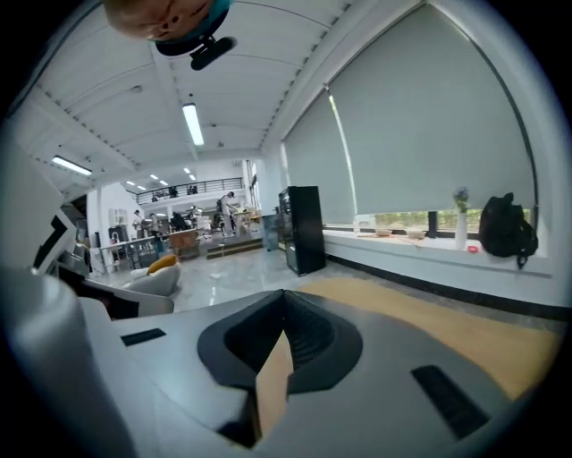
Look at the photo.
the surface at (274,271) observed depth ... 1786 mm
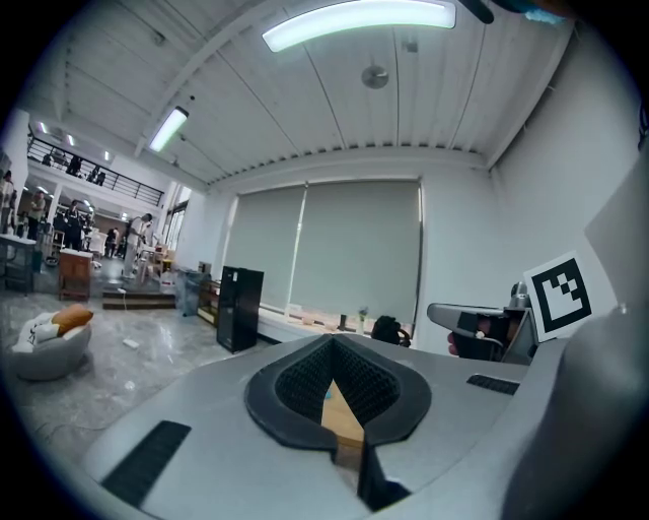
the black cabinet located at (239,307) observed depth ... 1601 mm
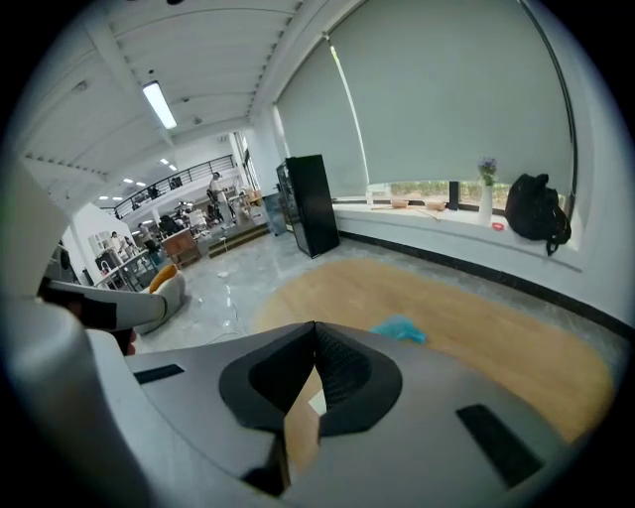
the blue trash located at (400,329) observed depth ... 241 mm
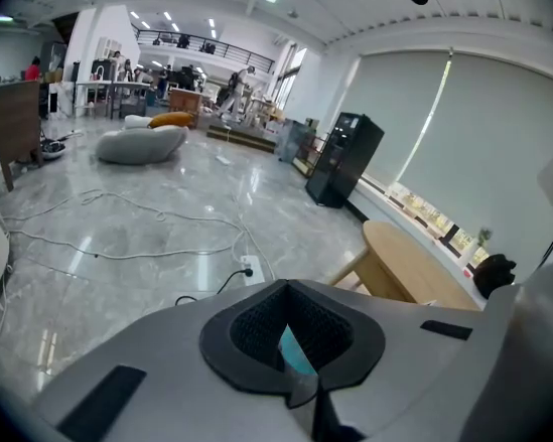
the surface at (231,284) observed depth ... 624 mm
